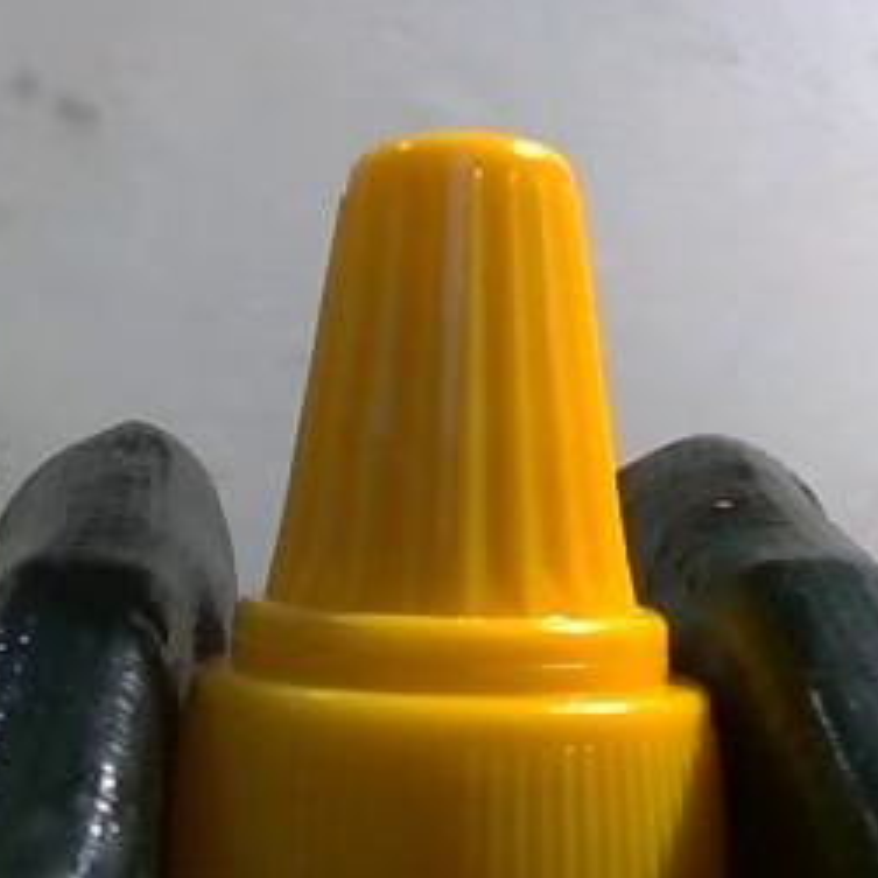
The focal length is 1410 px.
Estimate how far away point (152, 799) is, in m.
0.066
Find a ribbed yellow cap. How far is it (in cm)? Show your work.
Position in the image: (445, 750)
Endpoints: (194, 700), (704, 704)
Apparent size = sqrt((704 - 194)**2 + (704 - 700)**2) = 510 px
Physical size ~ 2.5 cm
Distance = focal length * physical size / apparent size = 1410 * 2.5 / 510 = 6.9 cm
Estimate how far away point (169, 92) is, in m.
0.820
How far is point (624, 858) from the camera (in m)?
0.065
